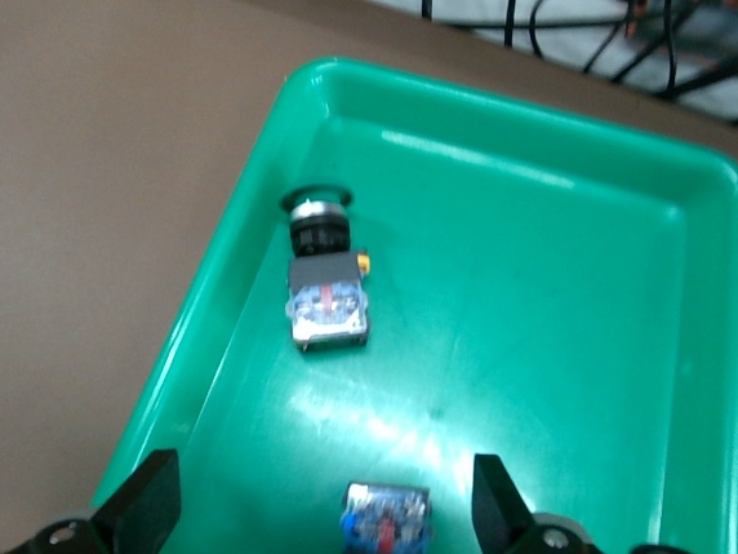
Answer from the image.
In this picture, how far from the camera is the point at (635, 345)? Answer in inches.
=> 9.8 in.
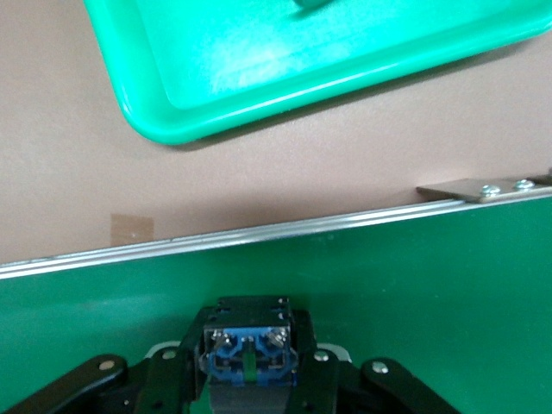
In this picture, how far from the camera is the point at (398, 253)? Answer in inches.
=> 5.7 in.
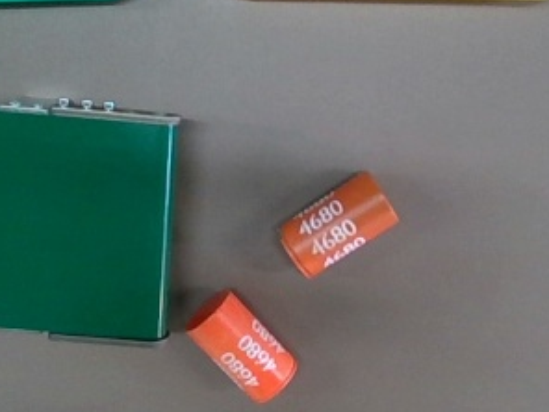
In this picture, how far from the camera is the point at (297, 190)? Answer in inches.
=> 21.4 in.
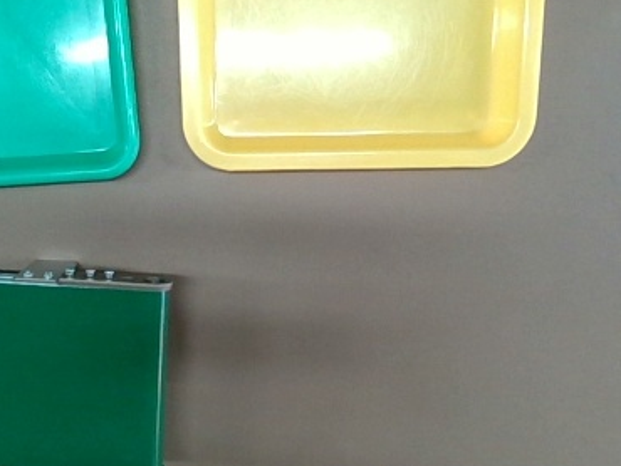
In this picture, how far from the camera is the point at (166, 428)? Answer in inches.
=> 21.6 in.
